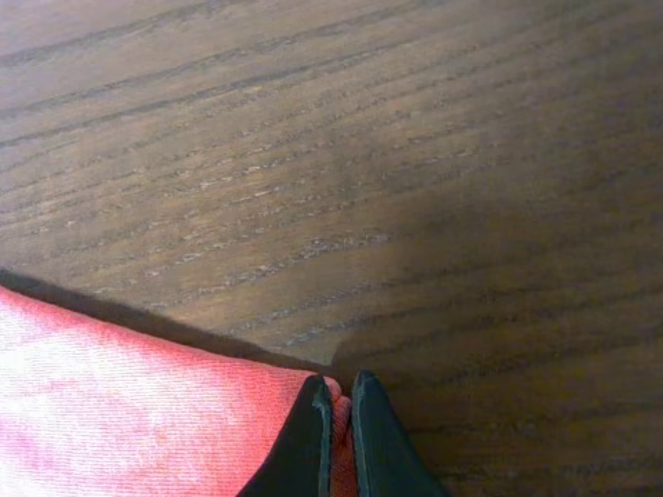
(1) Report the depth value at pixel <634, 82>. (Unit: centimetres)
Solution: I'd say 9.2 centimetres.
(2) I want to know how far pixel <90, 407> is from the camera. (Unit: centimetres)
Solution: I'd say 11.7 centimetres.
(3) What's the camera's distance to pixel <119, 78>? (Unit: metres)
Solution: The depth is 0.136 metres.
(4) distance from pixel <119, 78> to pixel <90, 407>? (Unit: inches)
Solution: My estimate is 3.7 inches.
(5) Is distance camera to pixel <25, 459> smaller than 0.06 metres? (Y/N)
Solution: N
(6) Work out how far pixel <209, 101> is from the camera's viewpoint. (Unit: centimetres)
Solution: Looks like 12.5 centimetres.
